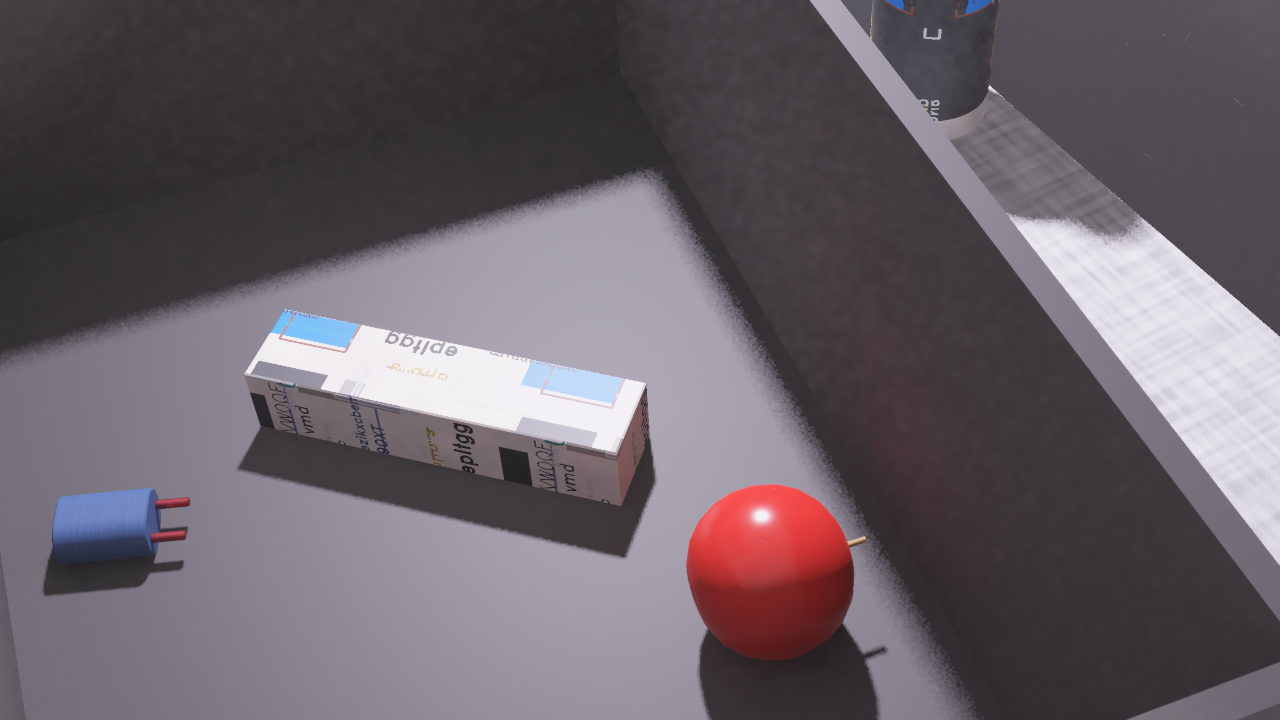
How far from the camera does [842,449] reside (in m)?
0.813

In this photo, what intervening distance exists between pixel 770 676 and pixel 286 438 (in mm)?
263

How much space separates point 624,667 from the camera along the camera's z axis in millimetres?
739

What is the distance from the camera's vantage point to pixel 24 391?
0.863 meters

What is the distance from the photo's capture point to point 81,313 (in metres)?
0.898

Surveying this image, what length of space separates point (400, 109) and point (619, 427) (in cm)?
28.5

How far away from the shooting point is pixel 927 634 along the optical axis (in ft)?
2.436

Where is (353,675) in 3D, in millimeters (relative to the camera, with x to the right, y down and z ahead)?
(-121, 134, 743)

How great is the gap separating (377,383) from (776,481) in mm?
188

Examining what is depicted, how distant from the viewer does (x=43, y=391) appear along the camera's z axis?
0.862 meters

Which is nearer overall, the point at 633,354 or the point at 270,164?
the point at 633,354

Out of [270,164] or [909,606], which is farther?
[270,164]

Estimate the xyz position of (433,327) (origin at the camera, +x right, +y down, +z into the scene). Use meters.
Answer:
(-0.104, -0.016, 0.879)

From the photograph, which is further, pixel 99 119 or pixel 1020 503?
pixel 99 119

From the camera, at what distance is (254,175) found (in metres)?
0.965

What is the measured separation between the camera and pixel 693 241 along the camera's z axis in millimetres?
912

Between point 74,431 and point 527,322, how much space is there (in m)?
0.225
